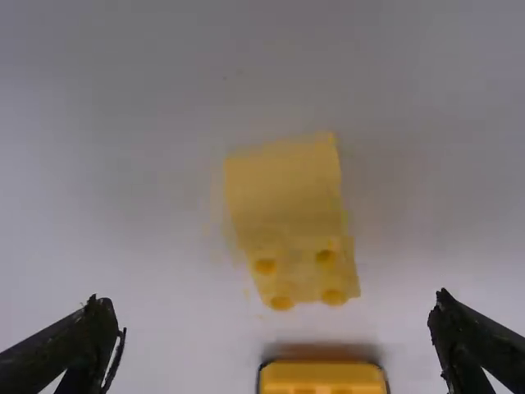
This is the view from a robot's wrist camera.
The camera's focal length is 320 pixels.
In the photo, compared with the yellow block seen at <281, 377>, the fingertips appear higher.
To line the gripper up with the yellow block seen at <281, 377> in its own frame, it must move 0.06m down.
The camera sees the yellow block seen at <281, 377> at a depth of 0.14m.
